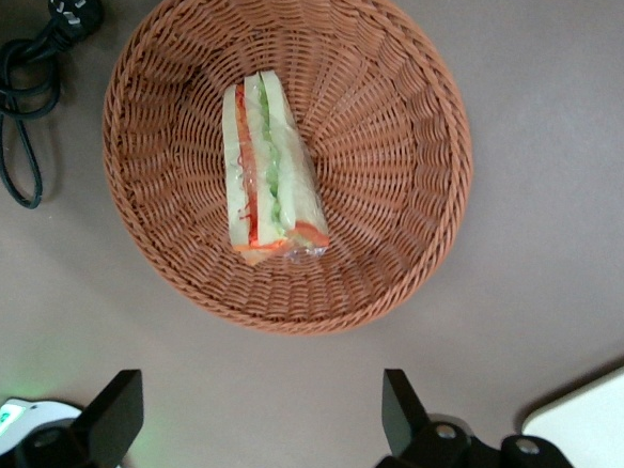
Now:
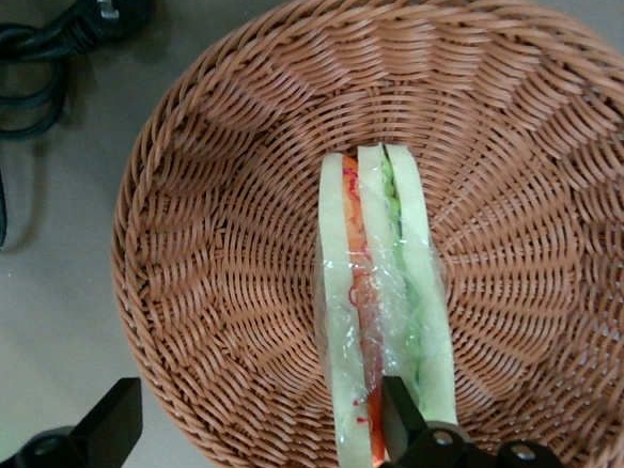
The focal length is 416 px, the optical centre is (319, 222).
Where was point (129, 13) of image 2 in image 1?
[86, 18]
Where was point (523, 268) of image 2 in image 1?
[371, 140]
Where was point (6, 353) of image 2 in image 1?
[60, 274]
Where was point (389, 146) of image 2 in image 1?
[262, 73]
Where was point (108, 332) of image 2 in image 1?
[122, 246]
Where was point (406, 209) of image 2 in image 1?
[272, 107]
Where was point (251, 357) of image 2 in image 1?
[217, 241]
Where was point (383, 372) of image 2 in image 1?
[252, 196]
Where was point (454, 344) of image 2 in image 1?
[341, 203]
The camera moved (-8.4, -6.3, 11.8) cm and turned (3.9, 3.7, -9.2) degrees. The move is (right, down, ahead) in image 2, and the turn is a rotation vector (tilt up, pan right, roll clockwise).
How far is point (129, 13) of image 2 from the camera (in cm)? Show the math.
Match in image 1: (86, 18)
Lens distortion: small
Without the rotation = (86, 18) rotated by (-3.9, -3.7, 9.2) degrees = (92, 9)
Shift in x = 92 − 129 = -37 px
Pixels from centre = 92 − 319 = -227 px
Depth = (focal length × move right − pixels from centre × move ahead) / shift = (416 × (-8.4) − (-227) × 11.8) / (-37) = (-3494.4 − (-2678.6)) / (-37) = -815.8 / (-37) = 22.0 cm
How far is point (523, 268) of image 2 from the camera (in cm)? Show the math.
Match in image 1: (371, 140)
Lens distortion: small
Without the rotation = (371, 140) rotated by (-3.9, -3.7, 9.2) degrees = (354, 176)
Shift in x = 354 − 523 = -169 px
Pixels from centre = 354 − 319 = 35 px
Depth = (focal length × move right − pixels from centre × move ahead) / shift = (416 × (-8.4) − 35 × 11.8) / (-169) = (-3494.4 − 413) / (-169) = -3907.4 / (-169) = 23.1 cm
